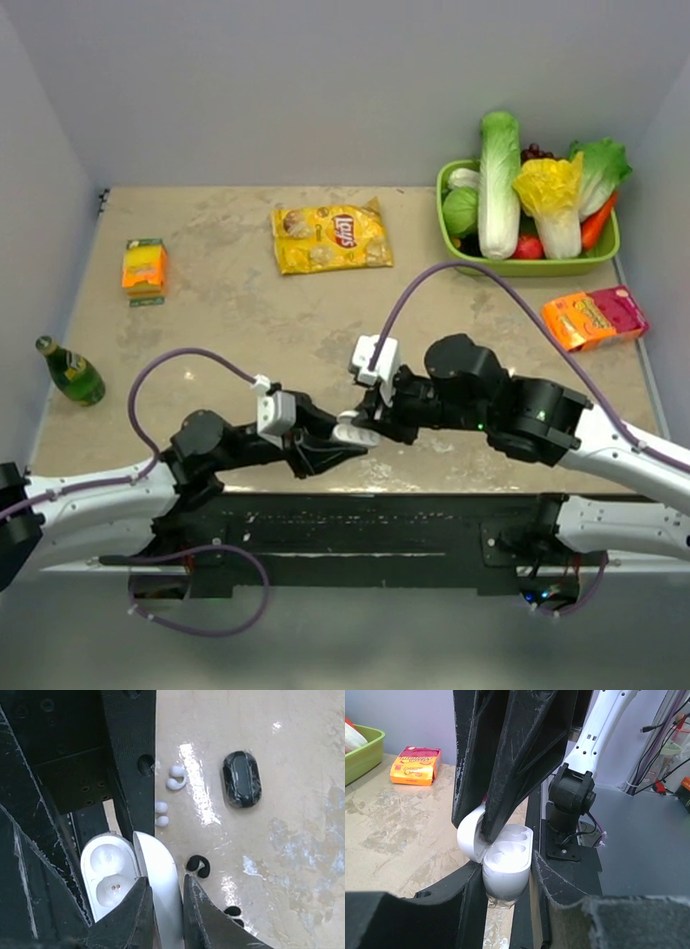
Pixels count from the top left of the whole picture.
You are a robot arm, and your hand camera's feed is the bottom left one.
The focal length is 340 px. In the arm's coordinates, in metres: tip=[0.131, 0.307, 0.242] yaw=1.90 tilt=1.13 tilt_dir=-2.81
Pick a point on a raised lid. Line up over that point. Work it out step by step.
Raised lid: at (165, 914)
Going straight down, the gripper lands at: (168, 882)
Gap right in the picture: about -0.001 m
Gap up in the picture: about -0.015 m
Picture right, in the arm's axes = (cos(yaw), sin(yaw)) = (cos(1.90), sin(1.90)) = (-0.323, 0.946)
Picture up, in the arm's axes = (-sin(yaw), cos(yaw)) = (-0.946, -0.323)
Move = gap right * picture right + gap up * picture up = -0.001 * (-0.323, 0.946) + (-0.015) * (-0.946, -0.323) = (0.015, 0.004) m
Target = tip + move = (0.131, 0.307) + (0.015, 0.004) = (0.146, 0.311) m
Length of the move = sqrt(0.015^2 + 0.004^2) = 0.016 m
Lined up already (within 0.02 m)? 0.016 < 0.02, so yes
